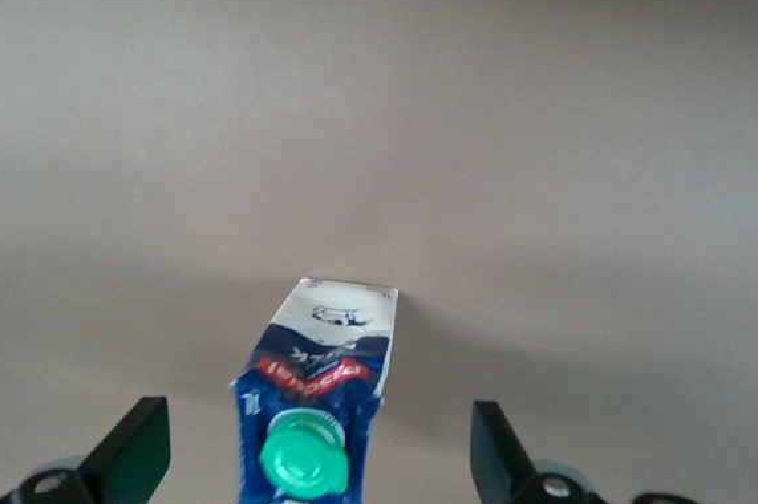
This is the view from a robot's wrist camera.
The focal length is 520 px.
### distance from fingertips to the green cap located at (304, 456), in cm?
4.2

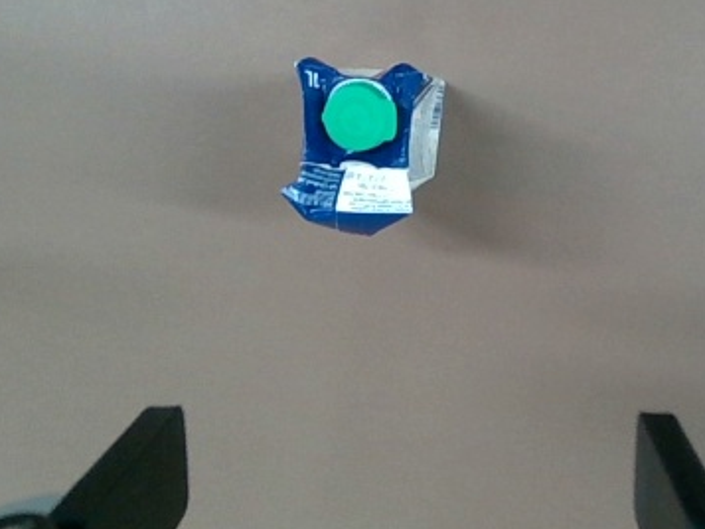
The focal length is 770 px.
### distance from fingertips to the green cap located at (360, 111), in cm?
20.2

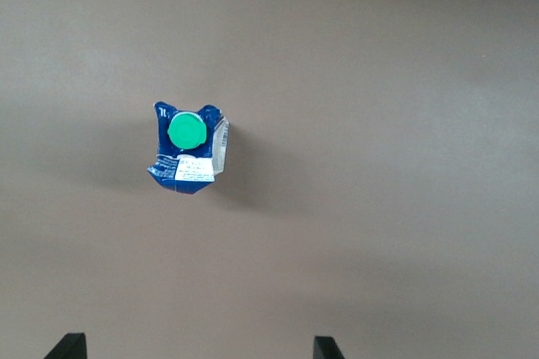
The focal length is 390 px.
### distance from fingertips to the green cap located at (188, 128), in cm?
21.8

